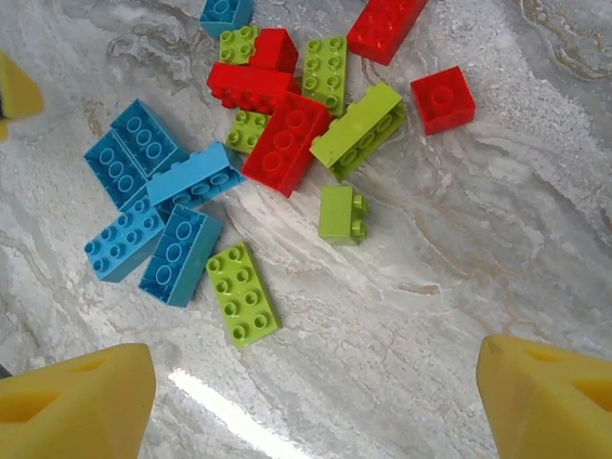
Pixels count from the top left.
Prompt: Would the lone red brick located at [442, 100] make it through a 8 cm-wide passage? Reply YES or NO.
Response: YES

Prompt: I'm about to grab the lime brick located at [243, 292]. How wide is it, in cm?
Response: 3.2

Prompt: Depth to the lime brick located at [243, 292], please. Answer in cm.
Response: 27.8

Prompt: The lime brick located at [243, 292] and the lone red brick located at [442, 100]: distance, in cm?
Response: 17.7

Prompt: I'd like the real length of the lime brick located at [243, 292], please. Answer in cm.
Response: 6.2

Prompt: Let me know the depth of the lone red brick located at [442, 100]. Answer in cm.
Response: 26.3

